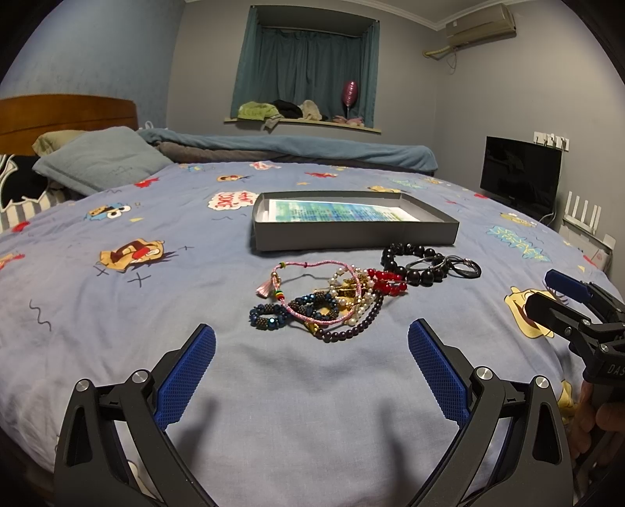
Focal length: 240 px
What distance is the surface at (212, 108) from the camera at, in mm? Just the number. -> 1932
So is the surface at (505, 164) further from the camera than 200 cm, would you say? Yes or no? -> no
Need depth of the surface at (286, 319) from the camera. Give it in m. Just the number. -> 0.184
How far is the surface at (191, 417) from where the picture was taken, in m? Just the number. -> 0.104
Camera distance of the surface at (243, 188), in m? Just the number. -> 0.615
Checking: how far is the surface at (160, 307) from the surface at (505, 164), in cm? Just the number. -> 197.1
